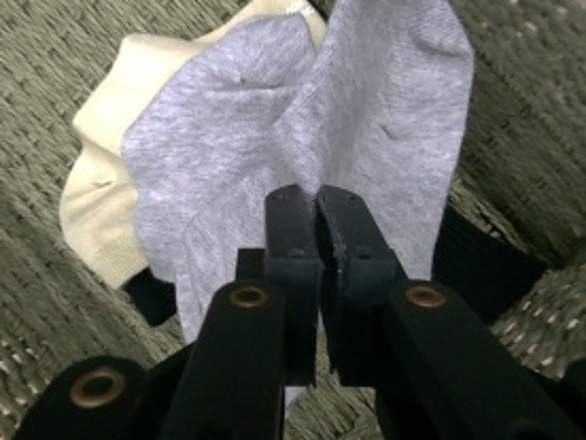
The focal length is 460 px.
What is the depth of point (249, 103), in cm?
15.3
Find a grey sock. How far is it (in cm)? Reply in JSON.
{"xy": [245, 143], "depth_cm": 16.0}
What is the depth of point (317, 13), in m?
0.19
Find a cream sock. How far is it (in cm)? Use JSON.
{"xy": [96, 196], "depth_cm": 20.0}
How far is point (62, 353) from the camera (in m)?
0.23
